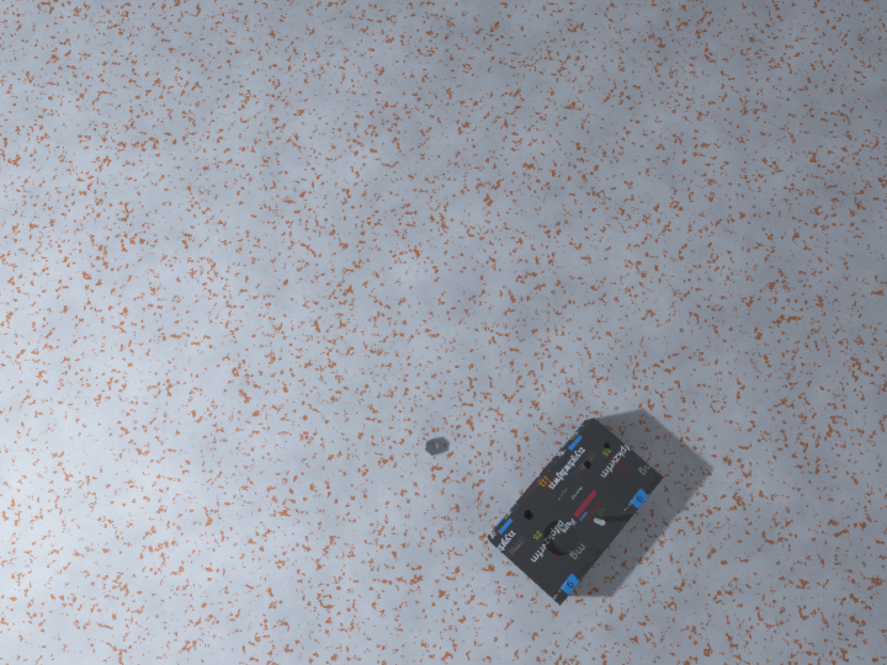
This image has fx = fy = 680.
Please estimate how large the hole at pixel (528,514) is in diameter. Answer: 0.3 inches
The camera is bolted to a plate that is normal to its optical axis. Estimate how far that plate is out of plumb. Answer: 79 deg
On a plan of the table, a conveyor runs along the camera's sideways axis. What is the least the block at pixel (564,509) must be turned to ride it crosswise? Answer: 42 deg
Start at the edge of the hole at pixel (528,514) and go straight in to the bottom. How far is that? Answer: 0.6 inches
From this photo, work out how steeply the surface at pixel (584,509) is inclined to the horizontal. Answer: 0 deg
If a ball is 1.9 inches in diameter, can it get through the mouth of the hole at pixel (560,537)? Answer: no
